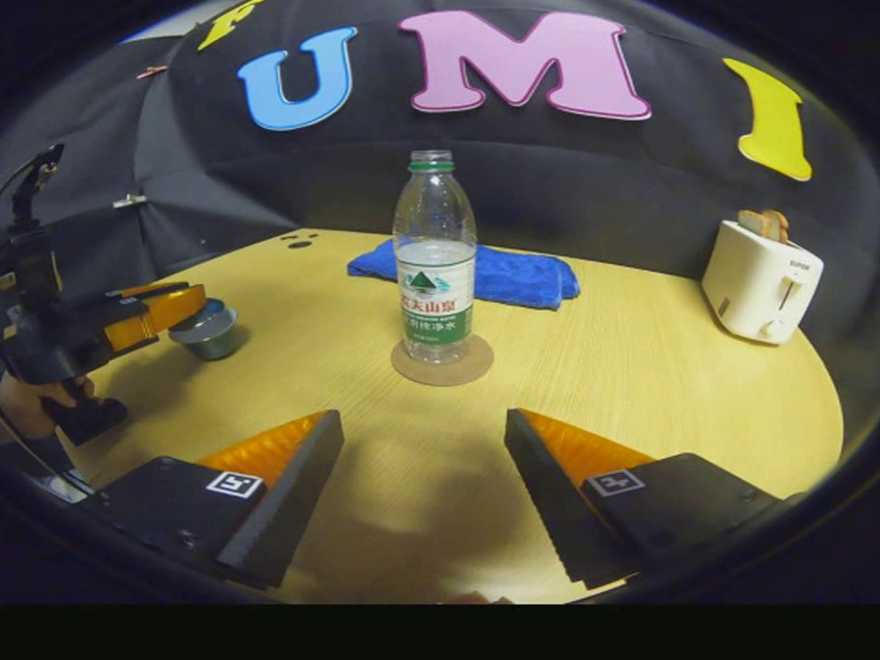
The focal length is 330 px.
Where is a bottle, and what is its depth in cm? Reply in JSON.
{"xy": [433, 211], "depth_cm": 22.4}
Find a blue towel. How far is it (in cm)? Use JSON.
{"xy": [510, 283], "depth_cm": 39.8}
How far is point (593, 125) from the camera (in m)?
0.357
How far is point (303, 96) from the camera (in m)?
0.488
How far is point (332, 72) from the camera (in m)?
0.435
